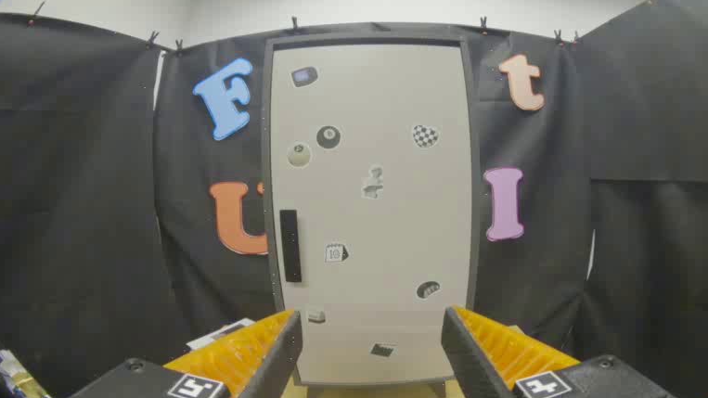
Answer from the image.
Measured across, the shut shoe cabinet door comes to 14.3 inches.
